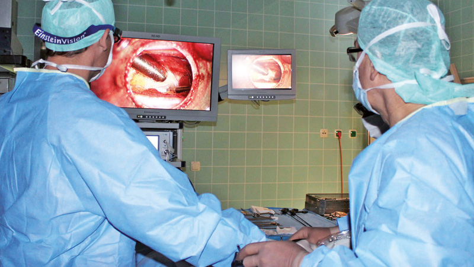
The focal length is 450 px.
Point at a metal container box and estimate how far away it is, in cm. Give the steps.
Position in the image: (327, 203)
Opposite edges: (304, 203), (348, 203)
Apparent size = 348 - 304 = 44 px
Physical size ~ 29.7 cm
Distance from the camera = focal length * physical size / apparent size = 450 * 29.7 / 44 = 303.8 cm
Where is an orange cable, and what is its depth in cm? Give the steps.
Position in the image: (341, 164)
Opposite edges: (339, 132), (342, 196)
Apparent size = sqrt((342 - 339)**2 + (196 - 132)**2) = 64 px
Physical size ~ 63.3 cm
Distance from the camera = focal length * physical size / apparent size = 450 * 63.3 / 64 = 445.1 cm
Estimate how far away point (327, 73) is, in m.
4.471
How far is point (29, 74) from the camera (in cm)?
184.7
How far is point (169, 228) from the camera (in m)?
1.701
